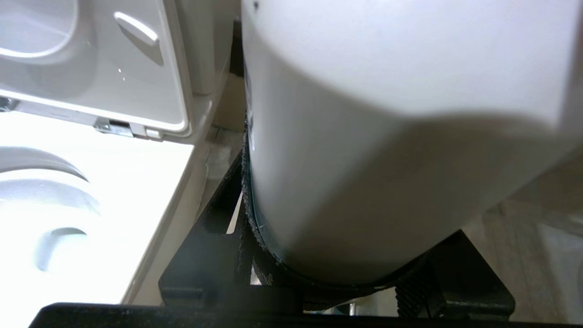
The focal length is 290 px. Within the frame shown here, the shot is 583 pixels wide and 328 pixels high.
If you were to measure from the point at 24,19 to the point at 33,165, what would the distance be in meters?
0.221

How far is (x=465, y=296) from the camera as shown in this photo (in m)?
0.065

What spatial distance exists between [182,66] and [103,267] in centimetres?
26.5

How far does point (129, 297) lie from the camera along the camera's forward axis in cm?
35.7

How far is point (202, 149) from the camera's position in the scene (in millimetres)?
485

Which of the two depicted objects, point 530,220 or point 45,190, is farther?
point 530,220

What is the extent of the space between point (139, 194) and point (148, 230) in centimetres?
5.3

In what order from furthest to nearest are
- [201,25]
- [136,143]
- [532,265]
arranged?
[532,265]
[136,143]
[201,25]

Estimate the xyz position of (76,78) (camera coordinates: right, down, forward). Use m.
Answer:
(-0.271, -0.109, 0.363)

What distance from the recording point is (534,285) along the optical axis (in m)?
0.870

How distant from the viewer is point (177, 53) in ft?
1.089

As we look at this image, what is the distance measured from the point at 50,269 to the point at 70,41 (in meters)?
0.408

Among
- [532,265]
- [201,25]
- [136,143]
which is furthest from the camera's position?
[532,265]

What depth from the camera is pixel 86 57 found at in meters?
0.336

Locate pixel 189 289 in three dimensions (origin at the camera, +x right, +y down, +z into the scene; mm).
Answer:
(-23, 27, 63)

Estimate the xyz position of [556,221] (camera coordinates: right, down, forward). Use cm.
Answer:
(92.7, 19.7, 102.7)

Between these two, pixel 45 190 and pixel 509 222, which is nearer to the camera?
pixel 45 190

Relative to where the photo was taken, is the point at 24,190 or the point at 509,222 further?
the point at 509,222

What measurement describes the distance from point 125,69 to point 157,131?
104 millimetres

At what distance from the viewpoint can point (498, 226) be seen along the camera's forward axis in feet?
3.207

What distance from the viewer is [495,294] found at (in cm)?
6.6

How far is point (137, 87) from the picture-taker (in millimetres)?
367

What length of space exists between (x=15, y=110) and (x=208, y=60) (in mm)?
298
